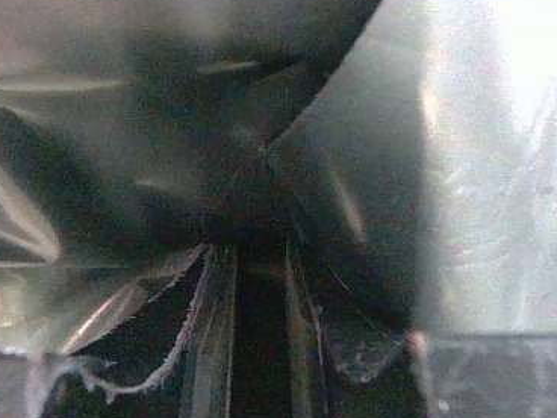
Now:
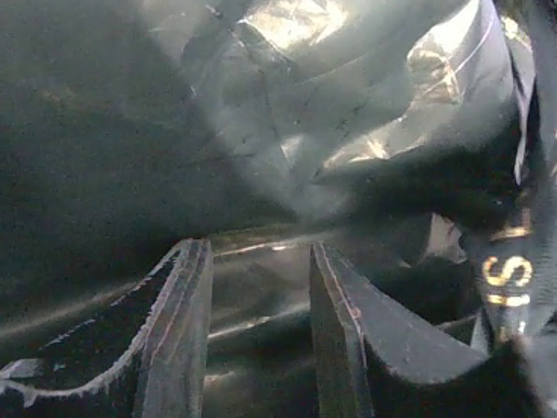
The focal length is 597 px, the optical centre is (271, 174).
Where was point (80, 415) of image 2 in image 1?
on the gripper
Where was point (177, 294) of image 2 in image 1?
on the gripper
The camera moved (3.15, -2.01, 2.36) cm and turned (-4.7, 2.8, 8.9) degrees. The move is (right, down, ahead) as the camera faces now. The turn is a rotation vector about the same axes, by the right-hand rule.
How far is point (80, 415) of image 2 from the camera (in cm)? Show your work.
Match in image 1: it moves with the camera, so can't triangulate
Depth by eye ≈ 4.8 cm
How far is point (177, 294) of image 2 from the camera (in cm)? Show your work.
Match in image 1: it moves with the camera, so can't triangulate
Depth by eye ≈ 10.2 cm
